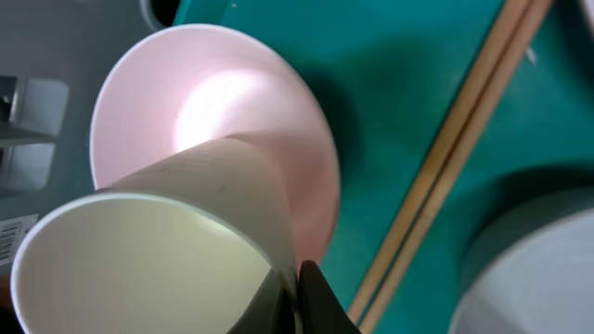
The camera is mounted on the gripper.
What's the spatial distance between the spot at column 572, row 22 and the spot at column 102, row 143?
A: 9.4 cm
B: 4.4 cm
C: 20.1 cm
C
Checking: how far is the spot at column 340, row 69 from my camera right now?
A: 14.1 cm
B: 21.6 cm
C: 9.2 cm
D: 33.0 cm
A
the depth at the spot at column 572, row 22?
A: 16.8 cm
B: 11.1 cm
B
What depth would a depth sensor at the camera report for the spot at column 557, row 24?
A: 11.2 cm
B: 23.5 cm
A
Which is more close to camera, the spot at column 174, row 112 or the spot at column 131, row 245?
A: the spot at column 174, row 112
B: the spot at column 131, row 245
B
